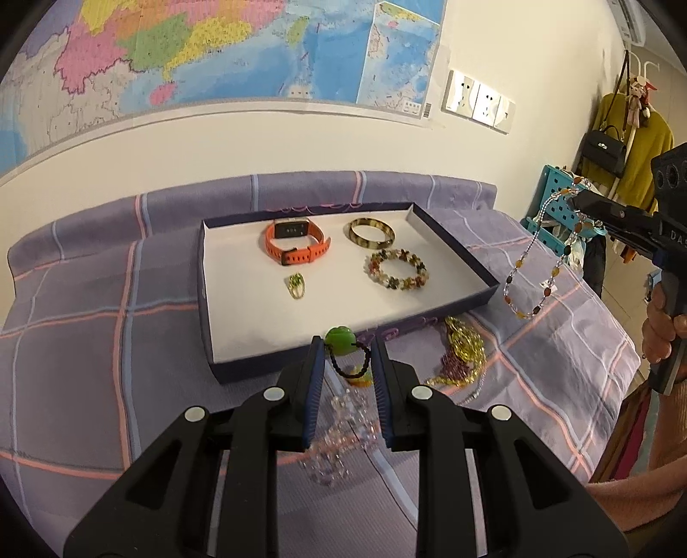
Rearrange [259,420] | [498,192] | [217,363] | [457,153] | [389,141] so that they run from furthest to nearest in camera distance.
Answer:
1. [498,192]
2. [457,153]
3. [389,141]
4. [217,363]
5. [259,420]

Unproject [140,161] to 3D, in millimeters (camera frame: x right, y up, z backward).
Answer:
(-276, 155, -249)

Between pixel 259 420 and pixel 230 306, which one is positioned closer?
pixel 259 420

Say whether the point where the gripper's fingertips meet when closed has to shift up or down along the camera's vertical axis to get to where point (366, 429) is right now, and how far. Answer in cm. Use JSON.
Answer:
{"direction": "down", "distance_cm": 7.3}

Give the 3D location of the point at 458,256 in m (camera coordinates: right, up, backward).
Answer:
(0.147, 0.026, -0.321)

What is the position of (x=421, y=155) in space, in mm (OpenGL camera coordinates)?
(144, 232, -454)

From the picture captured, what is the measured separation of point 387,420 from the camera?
73 mm

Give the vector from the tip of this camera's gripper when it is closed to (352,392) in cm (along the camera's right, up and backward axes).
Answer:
(0.5, -5.2, -5.5)

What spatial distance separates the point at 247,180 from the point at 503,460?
38.6 centimetres

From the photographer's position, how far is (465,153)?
49.5cm

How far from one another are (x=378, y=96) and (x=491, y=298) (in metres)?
0.340

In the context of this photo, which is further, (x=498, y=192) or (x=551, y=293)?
(x=498, y=192)

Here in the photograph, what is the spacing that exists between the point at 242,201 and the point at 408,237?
0.238 m

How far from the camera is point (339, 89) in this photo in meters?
0.314

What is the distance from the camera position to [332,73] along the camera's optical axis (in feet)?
0.958

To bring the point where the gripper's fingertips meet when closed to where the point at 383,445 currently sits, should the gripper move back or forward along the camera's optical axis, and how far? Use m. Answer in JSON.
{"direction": "forward", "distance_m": 0.026}

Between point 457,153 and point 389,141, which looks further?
point 457,153

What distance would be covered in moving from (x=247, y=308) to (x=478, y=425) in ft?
0.673

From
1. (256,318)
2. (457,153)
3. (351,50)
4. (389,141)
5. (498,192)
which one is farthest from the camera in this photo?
(498,192)

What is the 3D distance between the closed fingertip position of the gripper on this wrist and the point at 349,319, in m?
0.106

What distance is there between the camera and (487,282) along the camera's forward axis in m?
0.284

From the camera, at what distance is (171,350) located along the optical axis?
0.176 metres

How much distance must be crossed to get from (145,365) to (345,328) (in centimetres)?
16.9

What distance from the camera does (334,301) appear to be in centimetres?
25.0

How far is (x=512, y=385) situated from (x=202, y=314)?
281 millimetres

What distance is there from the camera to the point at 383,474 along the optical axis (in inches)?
5.50

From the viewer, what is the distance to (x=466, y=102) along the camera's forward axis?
399 millimetres
